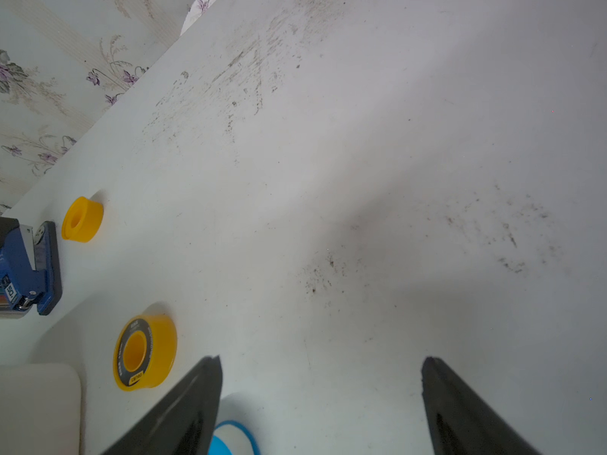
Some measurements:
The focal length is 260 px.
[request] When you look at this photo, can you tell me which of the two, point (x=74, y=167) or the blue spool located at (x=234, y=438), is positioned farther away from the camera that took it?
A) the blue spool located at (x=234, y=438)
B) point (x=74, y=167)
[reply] B) point (x=74, y=167)
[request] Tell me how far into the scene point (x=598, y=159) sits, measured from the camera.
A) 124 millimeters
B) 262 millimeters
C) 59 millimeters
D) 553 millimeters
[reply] A) 124 millimeters
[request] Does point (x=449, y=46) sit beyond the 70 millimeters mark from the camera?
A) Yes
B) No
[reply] A) Yes
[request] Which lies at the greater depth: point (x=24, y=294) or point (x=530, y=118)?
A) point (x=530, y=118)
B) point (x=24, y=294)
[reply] B) point (x=24, y=294)
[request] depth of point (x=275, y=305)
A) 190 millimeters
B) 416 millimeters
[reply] A) 190 millimeters
